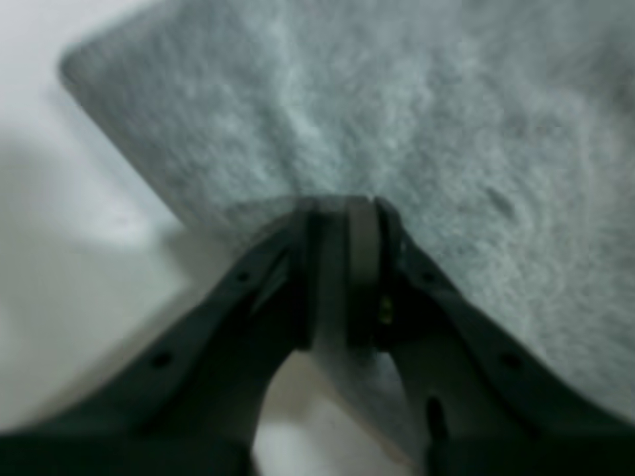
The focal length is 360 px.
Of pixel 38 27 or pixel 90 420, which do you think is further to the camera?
pixel 38 27

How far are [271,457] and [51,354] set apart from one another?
9.0 centimetres

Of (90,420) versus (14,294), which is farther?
(14,294)

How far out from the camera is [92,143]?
127mm

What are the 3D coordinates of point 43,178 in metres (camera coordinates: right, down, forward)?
(-0.093, -0.020, 0.128)

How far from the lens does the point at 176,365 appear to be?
60 millimetres

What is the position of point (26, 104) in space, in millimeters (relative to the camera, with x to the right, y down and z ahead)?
(-97, -45, 126)

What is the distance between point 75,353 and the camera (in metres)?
0.135

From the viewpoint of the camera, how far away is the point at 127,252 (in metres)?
0.131

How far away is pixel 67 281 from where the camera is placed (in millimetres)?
132

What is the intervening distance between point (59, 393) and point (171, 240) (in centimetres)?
7.1

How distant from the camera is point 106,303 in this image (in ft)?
0.436

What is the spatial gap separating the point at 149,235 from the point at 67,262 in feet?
0.099

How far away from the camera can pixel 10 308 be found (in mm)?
134

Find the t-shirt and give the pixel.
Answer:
[440, 133]

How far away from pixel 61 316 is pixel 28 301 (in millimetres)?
12

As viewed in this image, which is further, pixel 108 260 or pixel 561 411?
pixel 108 260

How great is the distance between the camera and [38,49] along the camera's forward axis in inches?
4.87
